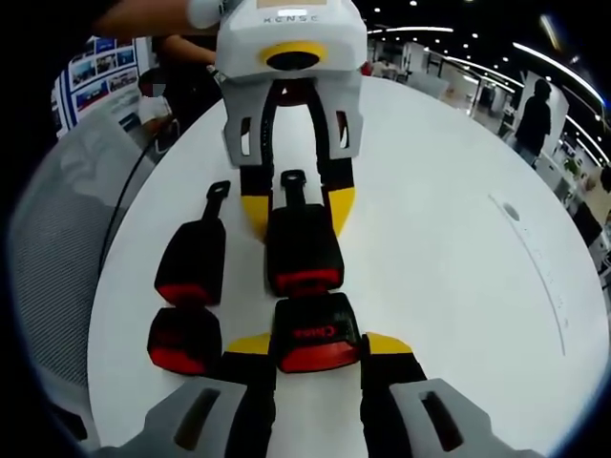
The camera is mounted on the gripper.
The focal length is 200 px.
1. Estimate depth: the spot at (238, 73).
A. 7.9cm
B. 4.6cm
A
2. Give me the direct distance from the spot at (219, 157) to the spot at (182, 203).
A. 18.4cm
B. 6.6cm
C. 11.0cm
C
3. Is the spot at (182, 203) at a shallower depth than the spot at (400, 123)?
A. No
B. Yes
B
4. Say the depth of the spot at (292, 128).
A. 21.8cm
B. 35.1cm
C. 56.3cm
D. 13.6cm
B
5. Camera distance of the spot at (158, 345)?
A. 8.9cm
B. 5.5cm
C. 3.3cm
A
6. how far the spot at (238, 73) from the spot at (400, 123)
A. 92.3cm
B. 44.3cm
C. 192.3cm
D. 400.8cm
B
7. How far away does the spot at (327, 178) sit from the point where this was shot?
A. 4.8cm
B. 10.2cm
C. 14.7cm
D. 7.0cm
C
